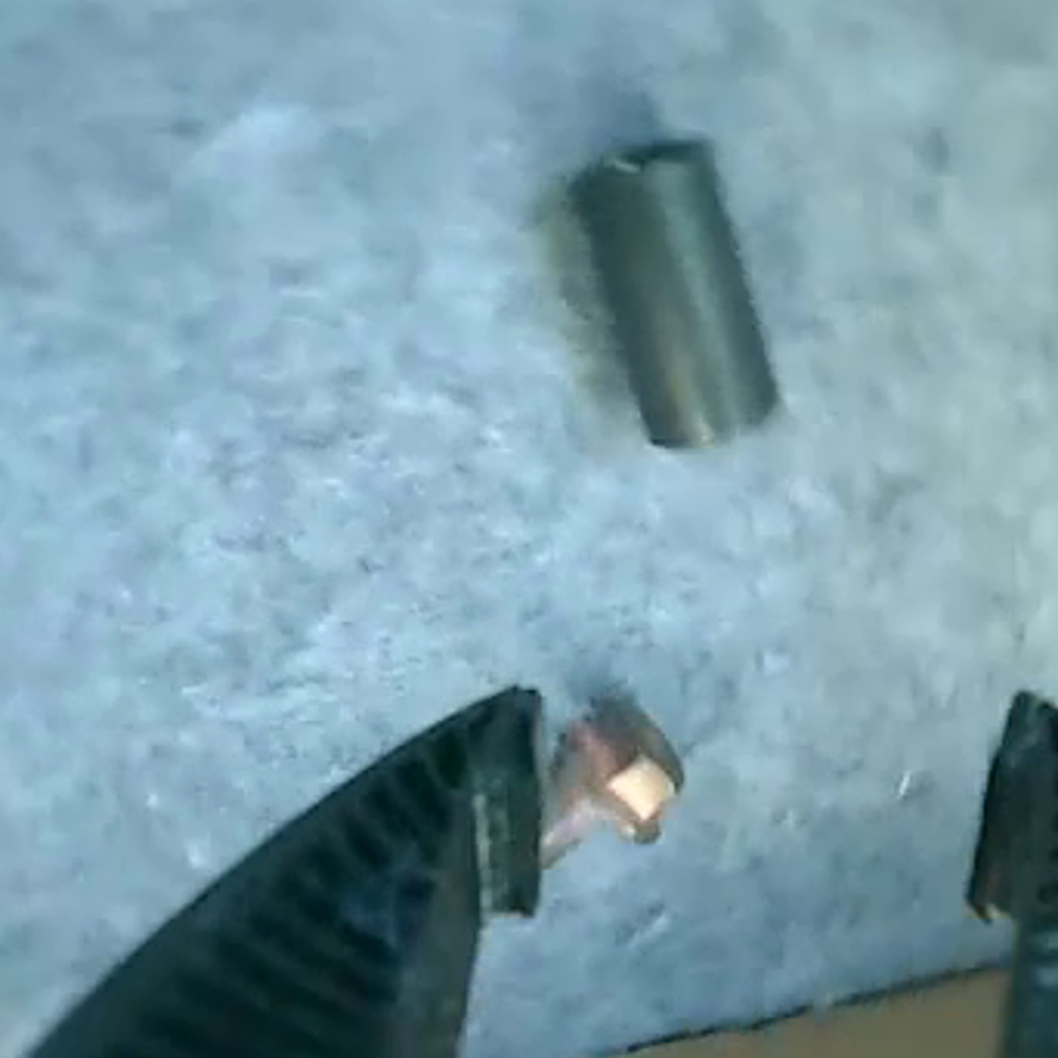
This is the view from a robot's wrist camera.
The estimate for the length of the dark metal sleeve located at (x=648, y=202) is 3.6cm.
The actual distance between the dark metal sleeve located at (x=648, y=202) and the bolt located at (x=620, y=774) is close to 7.4cm.
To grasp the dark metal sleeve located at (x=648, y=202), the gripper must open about 1.7cm.
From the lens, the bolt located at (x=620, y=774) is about 18.2cm away.
